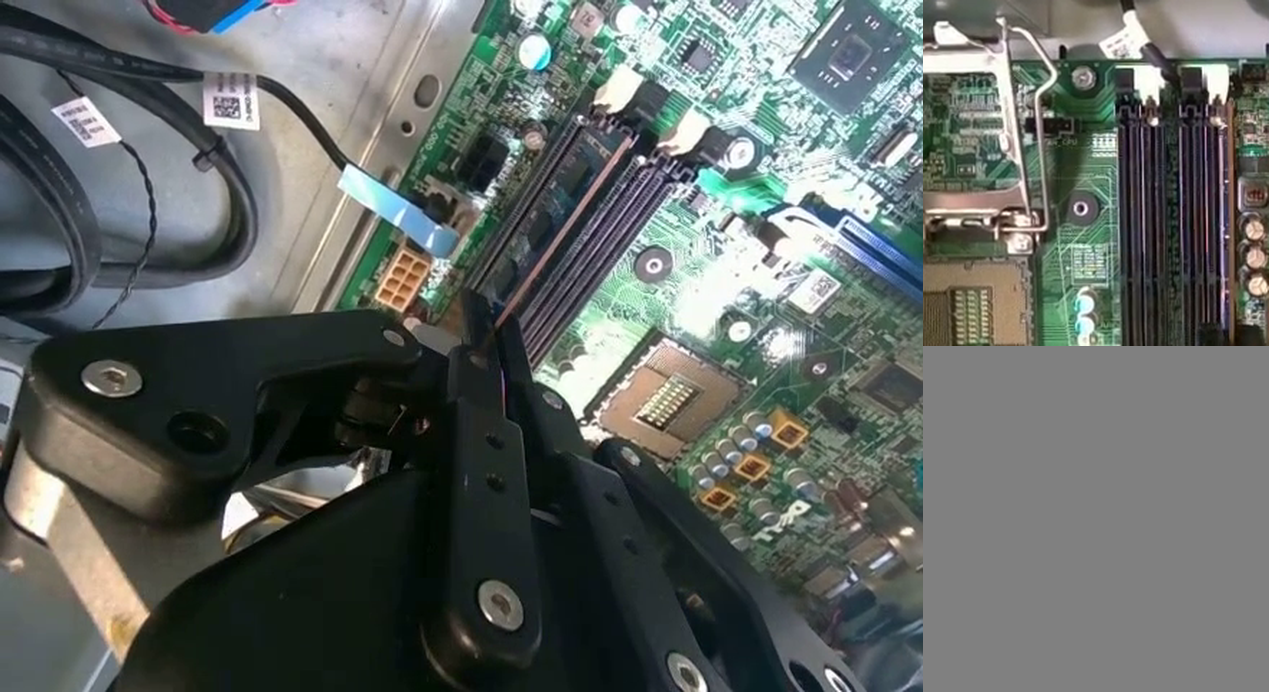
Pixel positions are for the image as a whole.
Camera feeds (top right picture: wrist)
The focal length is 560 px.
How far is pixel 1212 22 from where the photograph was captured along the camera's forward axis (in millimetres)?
194

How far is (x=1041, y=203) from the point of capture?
19.3cm

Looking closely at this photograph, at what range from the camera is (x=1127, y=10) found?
0.189 metres

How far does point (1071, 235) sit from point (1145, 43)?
0.069m

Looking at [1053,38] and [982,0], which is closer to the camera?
[982,0]

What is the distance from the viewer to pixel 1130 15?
18.7 centimetres

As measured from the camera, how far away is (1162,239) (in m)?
0.184

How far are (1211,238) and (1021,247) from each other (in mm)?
64

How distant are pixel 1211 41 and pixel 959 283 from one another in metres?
0.120

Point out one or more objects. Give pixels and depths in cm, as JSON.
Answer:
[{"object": "empty processor socket", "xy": [970, 318], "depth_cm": 20.0}]

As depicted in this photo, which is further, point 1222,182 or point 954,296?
point 954,296

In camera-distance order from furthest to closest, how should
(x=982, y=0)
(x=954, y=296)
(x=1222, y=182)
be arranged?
(x=954, y=296), (x=1222, y=182), (x=982, y=0)

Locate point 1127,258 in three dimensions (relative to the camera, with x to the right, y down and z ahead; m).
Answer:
(0.011, 0.028, 0.187)

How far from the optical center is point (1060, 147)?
0.635 ft

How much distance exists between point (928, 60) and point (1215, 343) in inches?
4.53

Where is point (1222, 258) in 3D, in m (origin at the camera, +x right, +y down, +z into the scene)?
(0.041, 0.028, 0.178)

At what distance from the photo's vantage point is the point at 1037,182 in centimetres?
19.1

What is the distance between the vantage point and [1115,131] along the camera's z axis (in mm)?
191
